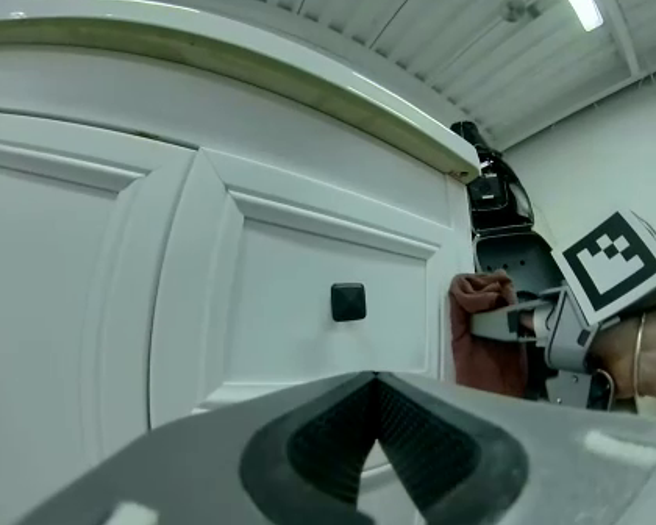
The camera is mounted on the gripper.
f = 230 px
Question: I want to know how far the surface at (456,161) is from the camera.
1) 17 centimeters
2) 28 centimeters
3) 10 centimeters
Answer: 2

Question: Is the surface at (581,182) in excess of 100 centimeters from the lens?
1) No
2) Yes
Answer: 2

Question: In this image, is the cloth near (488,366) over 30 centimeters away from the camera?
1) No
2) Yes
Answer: 1

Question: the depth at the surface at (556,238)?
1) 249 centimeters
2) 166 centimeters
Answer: 2

